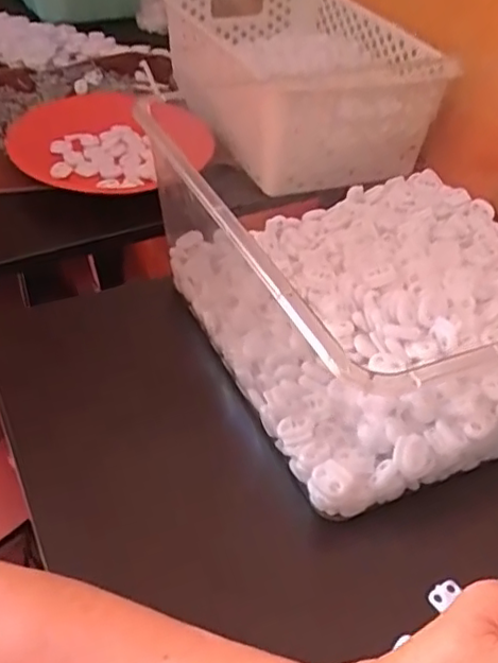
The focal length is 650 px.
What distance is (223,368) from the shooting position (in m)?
0.453

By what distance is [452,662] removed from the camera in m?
0.223

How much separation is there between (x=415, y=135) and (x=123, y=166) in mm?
288

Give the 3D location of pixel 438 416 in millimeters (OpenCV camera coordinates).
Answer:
(108, 49, 375)

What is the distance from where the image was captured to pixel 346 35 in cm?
79.3

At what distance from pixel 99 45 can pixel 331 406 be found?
693mm

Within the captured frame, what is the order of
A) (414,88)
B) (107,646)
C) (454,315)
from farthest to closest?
(414,88), (454,315), (107,646)

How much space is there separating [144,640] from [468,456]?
22.3 centimetres

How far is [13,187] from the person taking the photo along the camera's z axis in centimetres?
58.7

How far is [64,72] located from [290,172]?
346 mm

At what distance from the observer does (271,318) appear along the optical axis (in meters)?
0.448

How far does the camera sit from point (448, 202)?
555 millimetres

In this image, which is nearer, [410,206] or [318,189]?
[410,206]

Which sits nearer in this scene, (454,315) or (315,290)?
(454,315)

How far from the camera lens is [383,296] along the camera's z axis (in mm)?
435

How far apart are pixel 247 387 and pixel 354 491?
102 millimetres

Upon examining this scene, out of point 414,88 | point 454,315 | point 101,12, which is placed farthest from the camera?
point 101,12

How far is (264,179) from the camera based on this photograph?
0.625 metres

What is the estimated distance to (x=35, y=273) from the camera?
24.13 inches

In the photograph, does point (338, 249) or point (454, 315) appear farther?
point (338, 249)

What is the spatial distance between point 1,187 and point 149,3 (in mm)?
354

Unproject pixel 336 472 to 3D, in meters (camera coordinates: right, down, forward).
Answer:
(0.048, 0.079, 0.363)

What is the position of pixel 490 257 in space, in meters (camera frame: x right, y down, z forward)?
(0.179, -0.055, 0.496)
